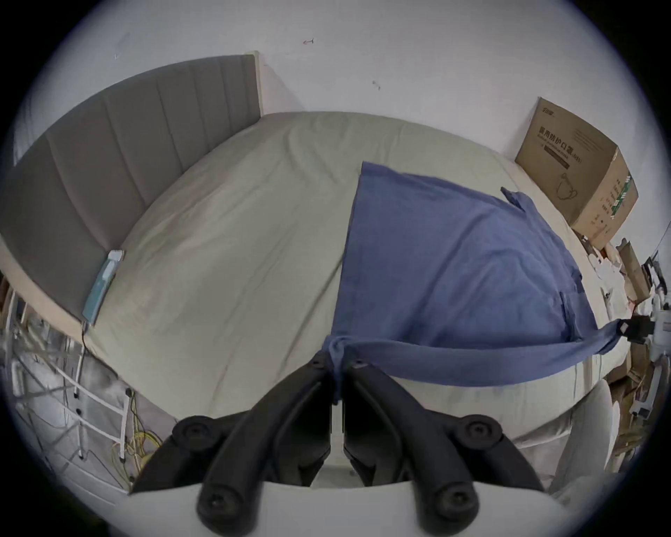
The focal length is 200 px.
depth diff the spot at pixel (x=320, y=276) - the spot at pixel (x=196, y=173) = -176 mm
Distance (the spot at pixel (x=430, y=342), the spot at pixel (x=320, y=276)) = 154 mm
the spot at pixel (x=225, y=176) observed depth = 395 mm
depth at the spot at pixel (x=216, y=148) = 531 mm
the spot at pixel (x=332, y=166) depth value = 411 mm
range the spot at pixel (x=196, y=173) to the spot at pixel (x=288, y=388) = 598 mm
